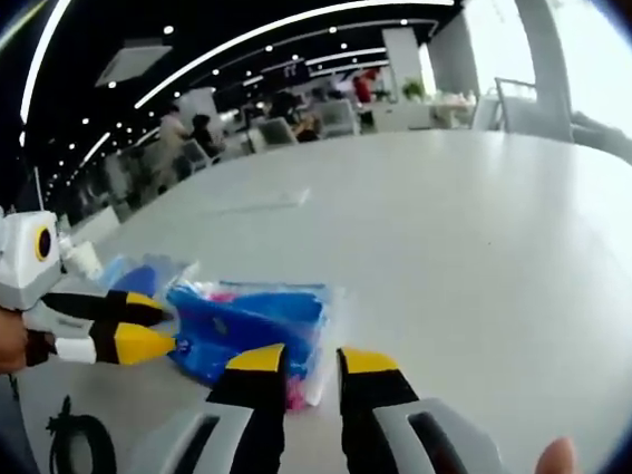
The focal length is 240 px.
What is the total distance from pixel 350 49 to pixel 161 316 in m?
5.63

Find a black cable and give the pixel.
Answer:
(79,450)

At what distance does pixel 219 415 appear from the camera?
0.150 feet

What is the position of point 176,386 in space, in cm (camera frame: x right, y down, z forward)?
(-10.8, 11.6, 13.3)

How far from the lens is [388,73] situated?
4.07 meters

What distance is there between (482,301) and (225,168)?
0.94 m

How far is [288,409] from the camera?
0.11 meters

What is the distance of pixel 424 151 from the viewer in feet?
1.68

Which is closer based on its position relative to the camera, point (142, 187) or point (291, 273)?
point (291, 273)

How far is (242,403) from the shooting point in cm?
5.3

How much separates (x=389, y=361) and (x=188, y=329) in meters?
0.15

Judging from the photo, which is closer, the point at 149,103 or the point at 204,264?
the point at 204,264

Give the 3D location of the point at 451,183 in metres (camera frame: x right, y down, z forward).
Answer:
(0.217, -0.086, 0.327)

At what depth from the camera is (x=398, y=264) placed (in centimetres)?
20.5

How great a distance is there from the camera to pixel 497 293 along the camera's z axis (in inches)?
5.67

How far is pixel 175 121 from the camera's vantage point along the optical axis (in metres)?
2.56

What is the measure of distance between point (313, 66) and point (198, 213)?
5161mm

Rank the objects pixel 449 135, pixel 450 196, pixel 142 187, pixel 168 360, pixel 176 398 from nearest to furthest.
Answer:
1. pixel 176 398
2. pixel 168 360
3. pixel 450 196
4. pixel 449 135
5. pixel 142 187
